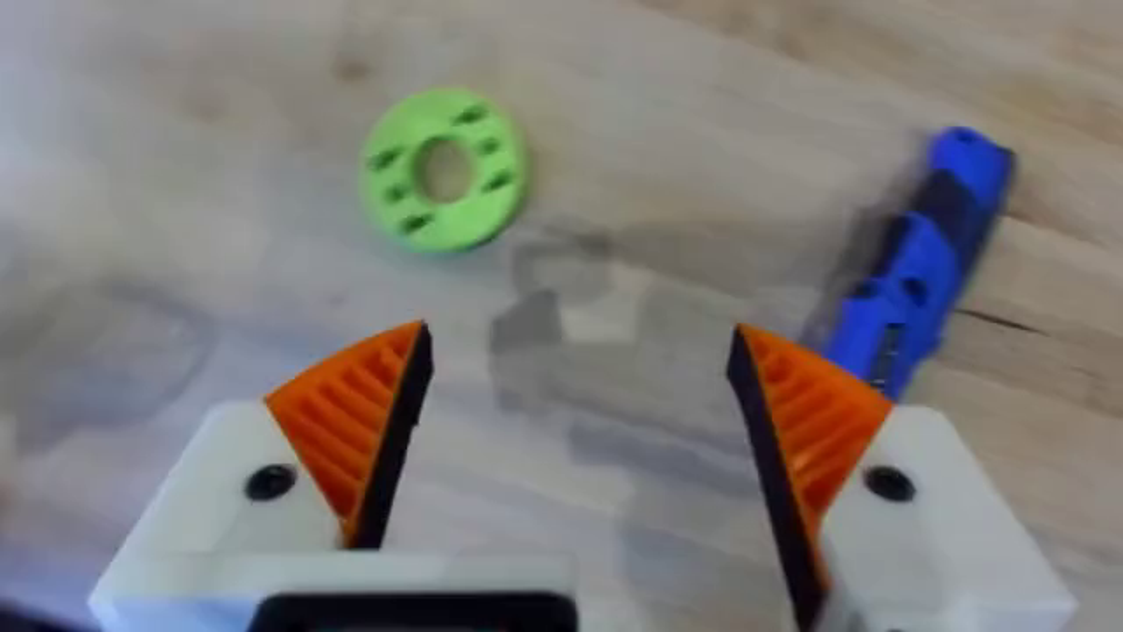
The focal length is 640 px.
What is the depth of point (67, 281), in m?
0.39
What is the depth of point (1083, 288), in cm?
37.5
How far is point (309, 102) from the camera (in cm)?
37.4
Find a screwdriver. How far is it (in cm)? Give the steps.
Position in the image: (913, 264)
Opposite edges: (885, 237), (966, 283)
Span in pixels = sqrt((966 - 885)^2 + (283 - 237)^2) = 93 px
Physical span: about 4.7 cm
Depth = focal length * physical span / span in pixels = 640 * 4.7 / 93 = 32.3 cm
